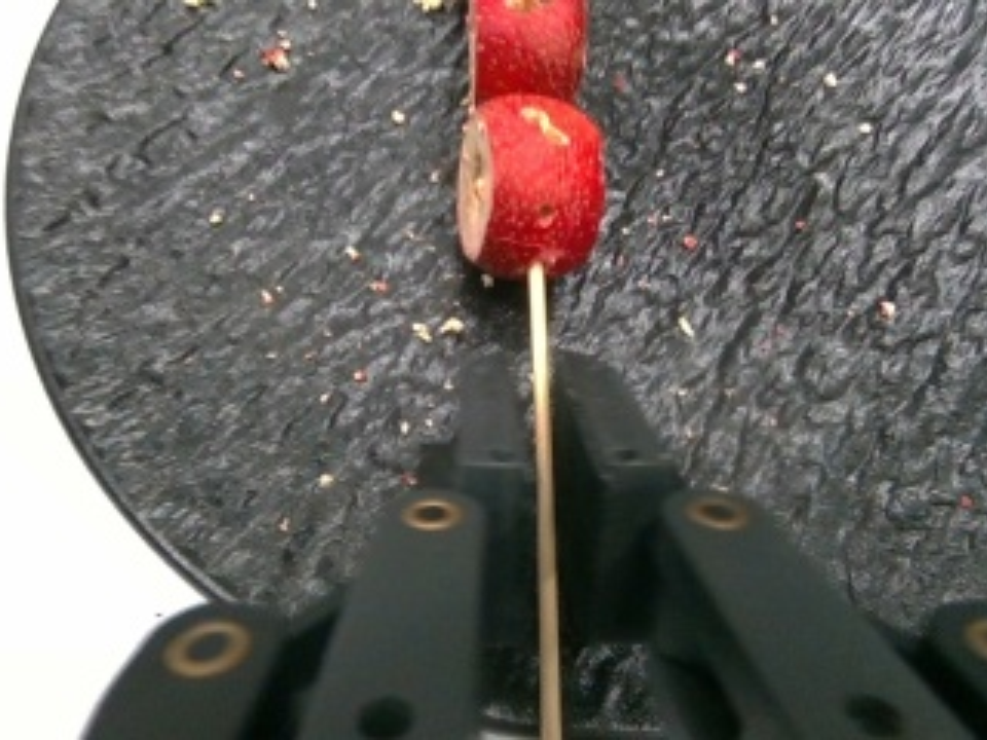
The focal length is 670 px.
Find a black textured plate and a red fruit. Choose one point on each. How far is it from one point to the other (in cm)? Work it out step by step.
Black textured plate: at (874, 161), depth ≈ 14.1 cm
Red fruit: at (532, 143), depth ≈ 9.7 cm
Offset in the image plane ≈ 7.8 cm
Depth offset = 14.1 − 9.7 = 4.4 cm
Distance = √(offset in the image plane² + depth offset²) = √(7.8² + 4.4²) = 9.0 cm
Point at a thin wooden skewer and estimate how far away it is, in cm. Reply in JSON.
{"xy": [547, 541], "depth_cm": 8.6}
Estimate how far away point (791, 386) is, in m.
0.124
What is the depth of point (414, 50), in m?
0.144
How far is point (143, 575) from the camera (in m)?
0.116
